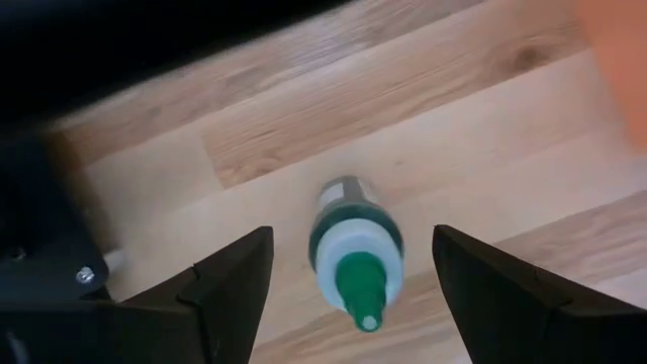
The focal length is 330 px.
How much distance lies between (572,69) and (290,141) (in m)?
0.158

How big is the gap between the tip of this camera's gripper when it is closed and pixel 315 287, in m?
0.108

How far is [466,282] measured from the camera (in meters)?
0.084

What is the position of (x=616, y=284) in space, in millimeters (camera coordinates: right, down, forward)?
(173, 59, 193)

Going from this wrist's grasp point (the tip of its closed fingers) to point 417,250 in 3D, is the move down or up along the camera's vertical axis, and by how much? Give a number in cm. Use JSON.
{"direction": "down", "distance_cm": 2.0}

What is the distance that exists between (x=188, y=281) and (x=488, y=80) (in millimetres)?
178

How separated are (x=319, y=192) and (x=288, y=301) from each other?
74 millimetres

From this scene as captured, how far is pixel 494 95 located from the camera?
17.8 cm

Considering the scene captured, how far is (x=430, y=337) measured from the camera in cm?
20.7

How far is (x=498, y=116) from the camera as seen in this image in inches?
7.10

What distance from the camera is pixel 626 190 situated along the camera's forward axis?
18.3 centimetres

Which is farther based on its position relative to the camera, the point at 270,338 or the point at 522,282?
the point at 270,338

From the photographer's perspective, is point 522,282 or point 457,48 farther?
point 457,48

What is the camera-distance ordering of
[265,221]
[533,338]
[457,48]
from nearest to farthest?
[533,338]
[457,48]
[265,221]

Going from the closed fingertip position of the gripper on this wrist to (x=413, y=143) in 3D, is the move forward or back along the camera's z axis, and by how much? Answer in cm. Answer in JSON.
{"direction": "forward", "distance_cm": 7.6}

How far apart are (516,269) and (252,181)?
151 millimetres

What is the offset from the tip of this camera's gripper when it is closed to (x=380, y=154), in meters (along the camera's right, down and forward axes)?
(0.021, -0.037, 0.078)

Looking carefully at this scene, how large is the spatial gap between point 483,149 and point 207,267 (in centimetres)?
16.4

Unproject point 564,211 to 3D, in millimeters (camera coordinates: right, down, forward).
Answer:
(138, 15, 187)

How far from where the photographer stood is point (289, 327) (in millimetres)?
212

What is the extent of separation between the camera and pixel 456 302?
0.090 meters

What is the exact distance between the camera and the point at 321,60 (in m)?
0.181

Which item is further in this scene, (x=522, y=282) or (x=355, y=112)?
(x=355, y=112)

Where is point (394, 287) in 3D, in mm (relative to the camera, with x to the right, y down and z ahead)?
(20, 29, 93)

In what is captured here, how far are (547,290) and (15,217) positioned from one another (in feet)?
0.758

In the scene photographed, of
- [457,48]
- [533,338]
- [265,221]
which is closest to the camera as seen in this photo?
[533,338]

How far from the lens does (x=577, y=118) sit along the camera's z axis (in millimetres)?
178
